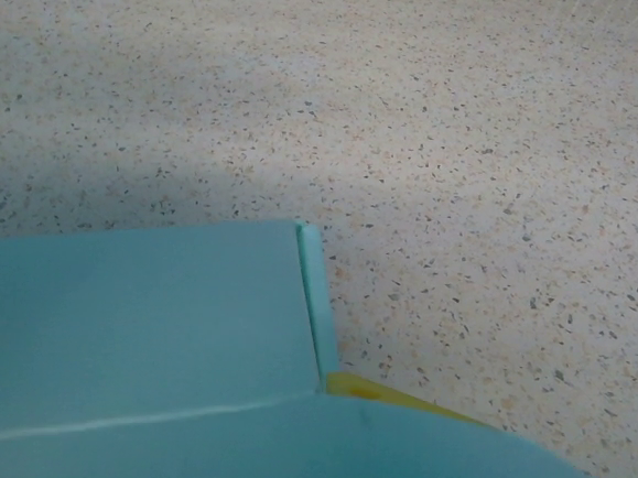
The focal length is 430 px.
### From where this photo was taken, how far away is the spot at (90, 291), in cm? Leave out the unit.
15

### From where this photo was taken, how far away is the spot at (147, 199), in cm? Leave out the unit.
21

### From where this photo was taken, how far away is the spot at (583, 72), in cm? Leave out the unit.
30

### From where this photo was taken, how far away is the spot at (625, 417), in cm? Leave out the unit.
17

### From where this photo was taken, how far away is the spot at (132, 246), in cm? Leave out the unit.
17

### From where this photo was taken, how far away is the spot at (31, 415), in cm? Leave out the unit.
13

